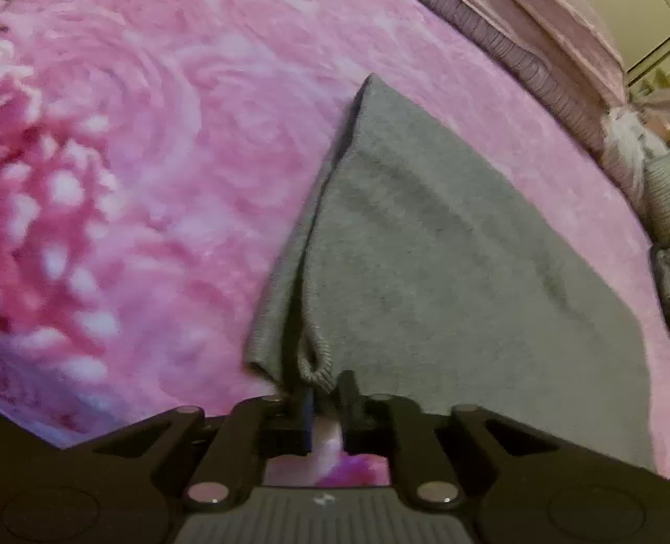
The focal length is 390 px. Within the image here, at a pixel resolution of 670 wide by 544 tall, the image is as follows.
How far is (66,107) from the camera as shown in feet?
0.504

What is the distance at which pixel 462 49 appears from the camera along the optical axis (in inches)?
23.23

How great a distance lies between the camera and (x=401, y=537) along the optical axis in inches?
1.90

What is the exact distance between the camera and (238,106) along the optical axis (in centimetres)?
22.0

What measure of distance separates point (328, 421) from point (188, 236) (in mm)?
100

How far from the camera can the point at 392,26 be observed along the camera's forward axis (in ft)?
1.517

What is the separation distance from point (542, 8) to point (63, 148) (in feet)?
2.680

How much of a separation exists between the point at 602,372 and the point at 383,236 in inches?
10.00

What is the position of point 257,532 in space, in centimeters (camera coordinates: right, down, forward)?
(-1.2, 3.9, 4.9)

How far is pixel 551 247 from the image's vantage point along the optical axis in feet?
0.974

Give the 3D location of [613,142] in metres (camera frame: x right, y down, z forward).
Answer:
(0.666, -0.314, 0.723)

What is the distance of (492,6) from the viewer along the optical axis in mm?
589

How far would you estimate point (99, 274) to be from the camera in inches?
5.34

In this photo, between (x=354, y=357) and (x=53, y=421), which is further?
(x=354, y=357)

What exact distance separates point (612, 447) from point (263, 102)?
39.1 centimetres

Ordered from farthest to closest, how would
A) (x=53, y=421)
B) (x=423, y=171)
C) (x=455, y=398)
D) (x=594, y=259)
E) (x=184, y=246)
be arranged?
(x=594, y=259) → (x=423, y=171) → (x=455, y=398) → (x=184, y=246) → (x=53, y=421)

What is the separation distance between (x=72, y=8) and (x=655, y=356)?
86.7 centimetres

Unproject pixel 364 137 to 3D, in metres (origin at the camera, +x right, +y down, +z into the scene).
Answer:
(0.018, -0.081, 0.226)

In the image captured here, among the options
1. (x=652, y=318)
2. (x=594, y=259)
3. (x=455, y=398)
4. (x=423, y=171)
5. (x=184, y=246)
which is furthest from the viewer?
(x=652, y=318)

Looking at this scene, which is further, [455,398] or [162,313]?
[455,398]

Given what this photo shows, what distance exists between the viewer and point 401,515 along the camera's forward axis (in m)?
0.054

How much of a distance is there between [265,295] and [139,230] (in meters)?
0.063
